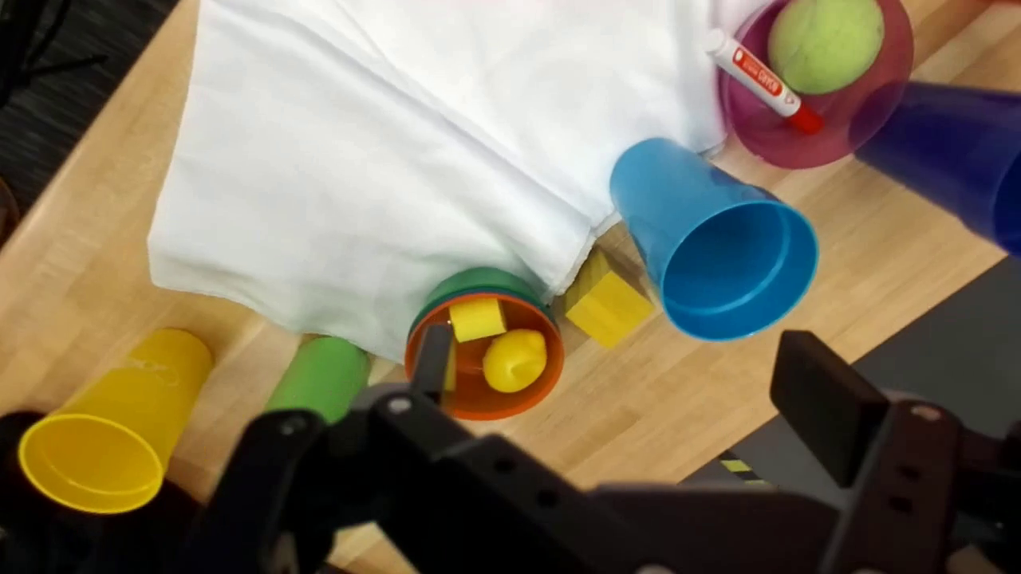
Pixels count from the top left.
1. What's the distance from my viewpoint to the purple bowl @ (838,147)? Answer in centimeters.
40.2 cm
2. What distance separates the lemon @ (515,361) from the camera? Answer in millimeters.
451 mm
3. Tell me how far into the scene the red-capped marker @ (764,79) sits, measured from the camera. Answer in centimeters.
36.5 cm
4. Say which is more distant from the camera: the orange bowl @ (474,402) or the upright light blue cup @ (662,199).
the orange bowl
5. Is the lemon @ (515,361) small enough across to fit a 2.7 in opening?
yes
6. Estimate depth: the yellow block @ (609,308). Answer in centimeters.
44.6 cm
